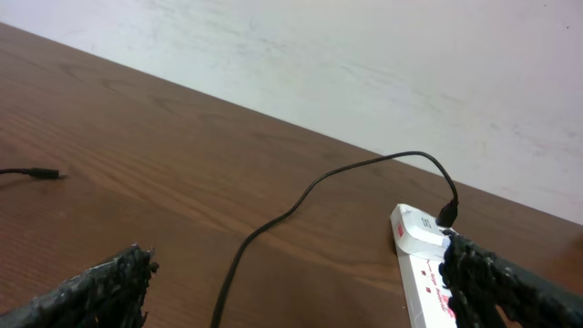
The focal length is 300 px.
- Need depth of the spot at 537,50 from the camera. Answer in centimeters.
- 48.6 centimeters
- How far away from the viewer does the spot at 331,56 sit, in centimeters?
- 55.3 centimeters
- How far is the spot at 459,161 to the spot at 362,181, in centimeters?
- 25.7 centimeters
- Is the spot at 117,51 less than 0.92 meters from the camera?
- yes
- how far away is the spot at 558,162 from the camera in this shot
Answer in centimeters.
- 56.2 centimeters
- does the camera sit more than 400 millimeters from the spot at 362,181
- yes
